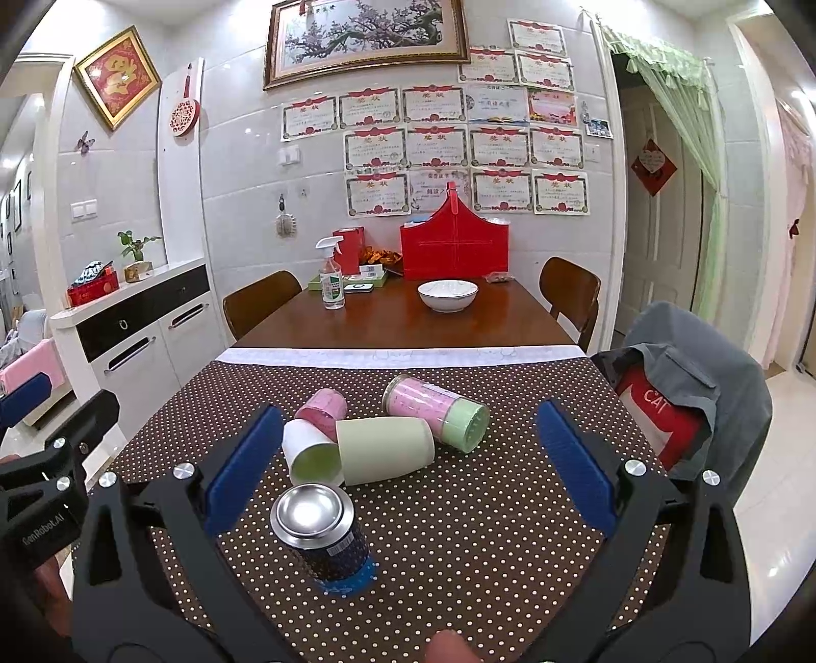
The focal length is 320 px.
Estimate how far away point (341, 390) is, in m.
0.541
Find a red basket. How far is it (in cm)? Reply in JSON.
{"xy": [454, 244], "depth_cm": 117.7}
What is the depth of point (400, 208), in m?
1.340
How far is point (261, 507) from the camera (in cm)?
29.6
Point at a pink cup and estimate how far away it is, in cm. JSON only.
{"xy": [322, 406], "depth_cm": 39.5}
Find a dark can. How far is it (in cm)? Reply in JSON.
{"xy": [322, 531], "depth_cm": 17.3}
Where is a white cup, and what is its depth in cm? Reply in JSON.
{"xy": [311, 454], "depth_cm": 31.8}
